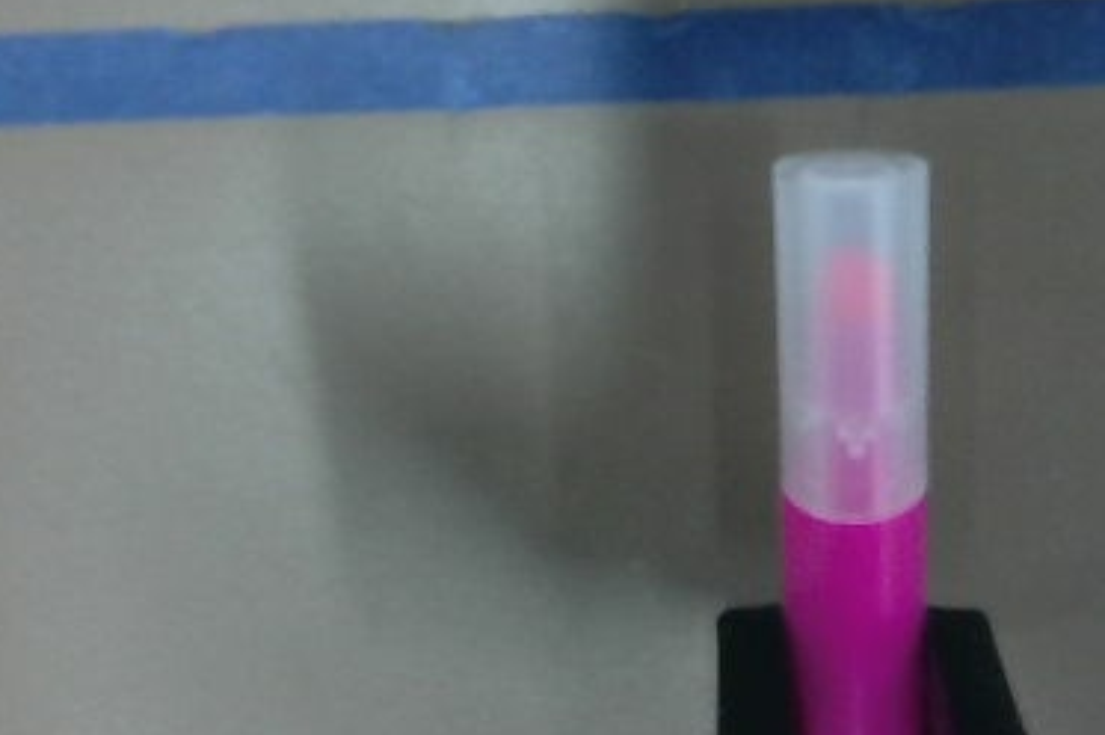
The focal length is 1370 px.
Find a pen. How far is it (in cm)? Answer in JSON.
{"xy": [851, 211], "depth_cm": 14.3}
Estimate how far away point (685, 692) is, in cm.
16.9
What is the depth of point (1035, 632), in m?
0.168
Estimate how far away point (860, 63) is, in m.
0.151
